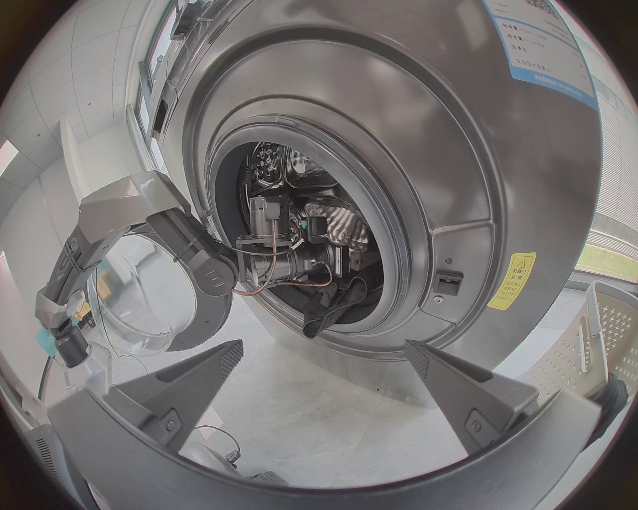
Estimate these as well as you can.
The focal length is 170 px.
Prompt: distance from camera to point (393, 102) in centimeters?
Response: Roughly 7.0 centimeters

Prompt: What's the range from the camera to point (346, 308) in centimeters?
Response: Roughly 27.7 centimeters

Prompt: Estimate the real-world distance between point (393, 102) and point (378, 392). (Unit: centimeters)
Response: Roughly 57.7 centimeters

Prompt: Can you tell if point (355, 171) is closer to the camera than point (378, 392)?
Response: Yes

